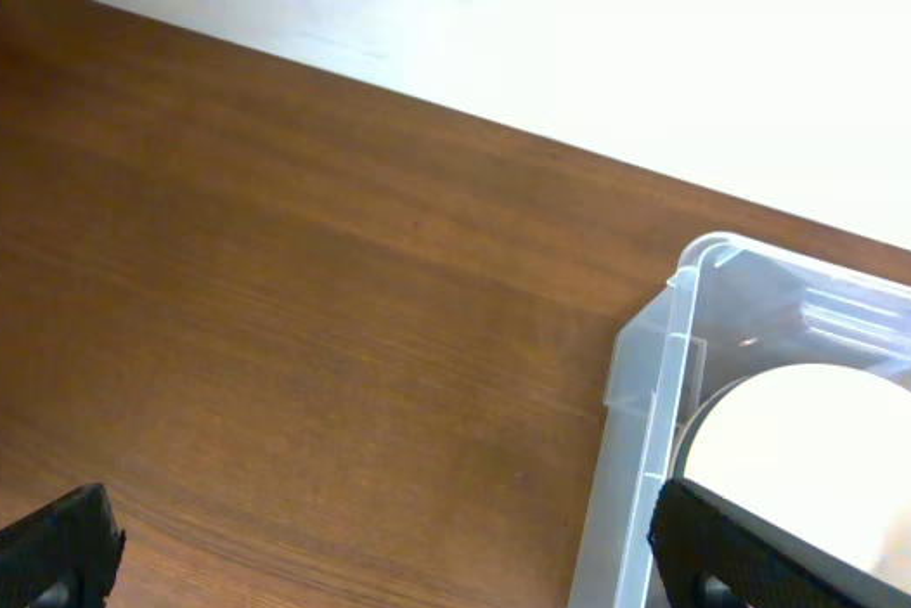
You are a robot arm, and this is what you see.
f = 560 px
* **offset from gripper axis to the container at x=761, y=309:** right by 25.1 centimeters, down by 9.2 centimeters
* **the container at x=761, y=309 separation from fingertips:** 38.1 centimeters
